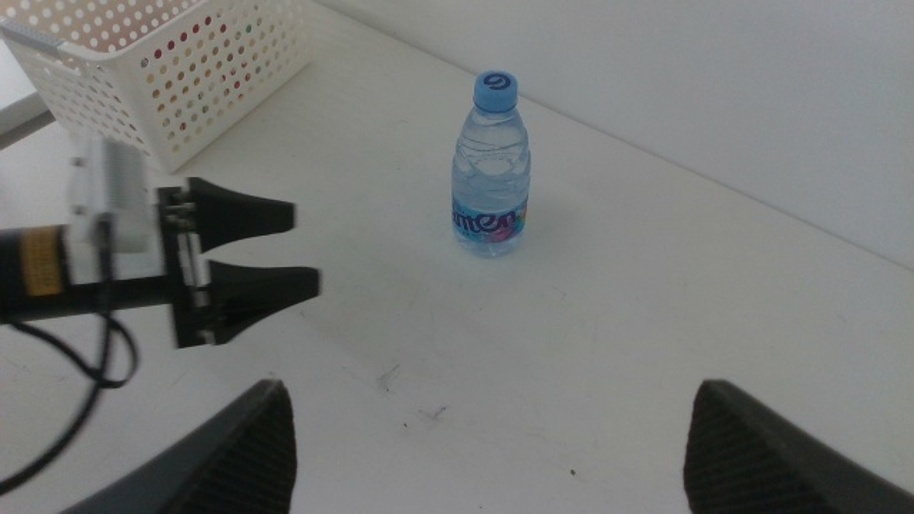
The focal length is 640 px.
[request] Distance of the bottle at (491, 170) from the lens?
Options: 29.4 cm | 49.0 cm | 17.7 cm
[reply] 49.0 cm
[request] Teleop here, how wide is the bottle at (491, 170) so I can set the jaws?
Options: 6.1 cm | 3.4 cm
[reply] 6.1 cm
